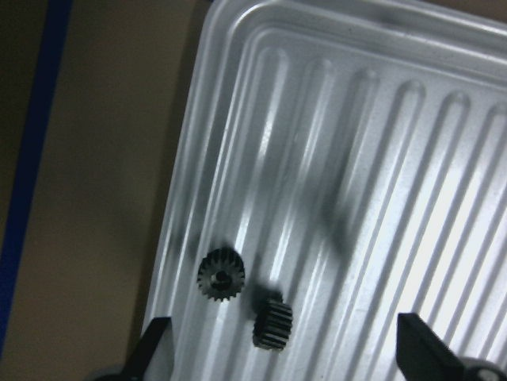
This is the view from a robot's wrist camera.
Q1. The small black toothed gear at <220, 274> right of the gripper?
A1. No

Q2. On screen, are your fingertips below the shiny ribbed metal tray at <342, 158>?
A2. Yes.

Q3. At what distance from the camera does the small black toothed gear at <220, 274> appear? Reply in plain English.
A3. Around 16.8 centimeters.

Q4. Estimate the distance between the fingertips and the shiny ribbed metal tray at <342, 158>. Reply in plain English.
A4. My estimate: 7.6 centimeters.

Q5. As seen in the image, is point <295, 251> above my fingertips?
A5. Yes.

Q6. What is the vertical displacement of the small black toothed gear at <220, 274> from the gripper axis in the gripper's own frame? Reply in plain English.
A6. Move 1.9 centimeters up.

